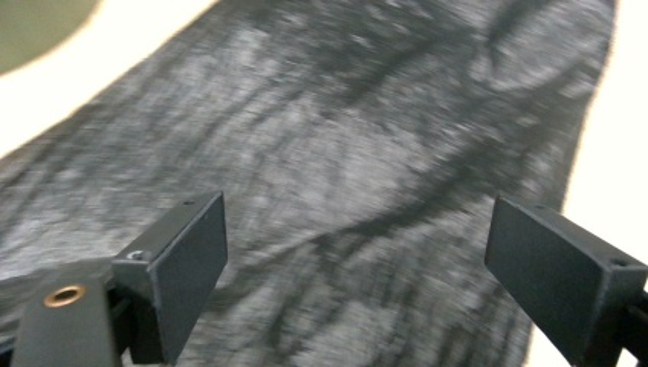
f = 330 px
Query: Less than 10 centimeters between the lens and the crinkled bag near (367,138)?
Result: no
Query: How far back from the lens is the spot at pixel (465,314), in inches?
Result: 4.9 inches
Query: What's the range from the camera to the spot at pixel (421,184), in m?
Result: 0.153 meters
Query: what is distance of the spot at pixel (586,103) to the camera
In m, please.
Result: 0.182 meters
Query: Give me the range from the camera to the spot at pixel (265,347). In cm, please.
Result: 11.7 centimeters
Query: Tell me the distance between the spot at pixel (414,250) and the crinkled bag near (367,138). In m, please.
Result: 0.059 meters
